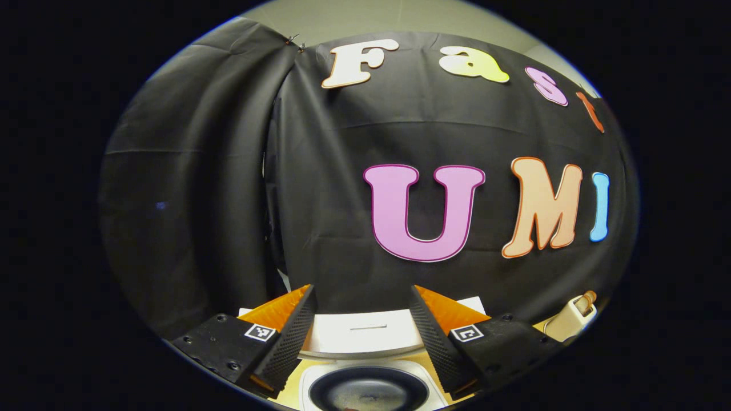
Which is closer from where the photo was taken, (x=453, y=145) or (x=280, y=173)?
(x=453, y=145)

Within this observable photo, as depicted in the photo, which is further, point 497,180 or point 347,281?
point 347,281

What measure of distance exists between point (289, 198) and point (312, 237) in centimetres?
14.1

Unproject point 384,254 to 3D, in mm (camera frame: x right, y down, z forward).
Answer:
(53, 142, 486)

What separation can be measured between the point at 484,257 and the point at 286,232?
21.61 inches

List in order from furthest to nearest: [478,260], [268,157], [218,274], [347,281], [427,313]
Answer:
1. [347,281]
2. [268,157]
3. [478,260]
4. [218,274]
5. [427,313]

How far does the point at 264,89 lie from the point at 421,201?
621 mm

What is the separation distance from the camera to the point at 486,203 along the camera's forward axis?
14.56 inches

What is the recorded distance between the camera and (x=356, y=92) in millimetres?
453

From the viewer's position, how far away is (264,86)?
0.39 metres

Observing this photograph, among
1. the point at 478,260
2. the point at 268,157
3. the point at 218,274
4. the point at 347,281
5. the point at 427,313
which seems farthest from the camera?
the point at 347,281

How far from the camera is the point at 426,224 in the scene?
445 millimetres

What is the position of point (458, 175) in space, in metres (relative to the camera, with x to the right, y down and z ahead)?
(0.221, -0.089, 0.385)

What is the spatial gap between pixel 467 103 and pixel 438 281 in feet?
1.81

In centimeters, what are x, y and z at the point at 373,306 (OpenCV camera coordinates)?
(2.7, 35.2, 50.6)

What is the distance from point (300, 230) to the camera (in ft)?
1.62

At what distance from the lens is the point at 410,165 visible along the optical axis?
0.44m

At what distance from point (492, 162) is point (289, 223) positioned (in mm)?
563

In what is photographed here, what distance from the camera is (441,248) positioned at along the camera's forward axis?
1.412 ft

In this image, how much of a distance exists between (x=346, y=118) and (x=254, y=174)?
317mm

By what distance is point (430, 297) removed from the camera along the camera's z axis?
0.396ft

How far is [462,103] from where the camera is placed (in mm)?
350

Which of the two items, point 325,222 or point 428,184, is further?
point 325,222
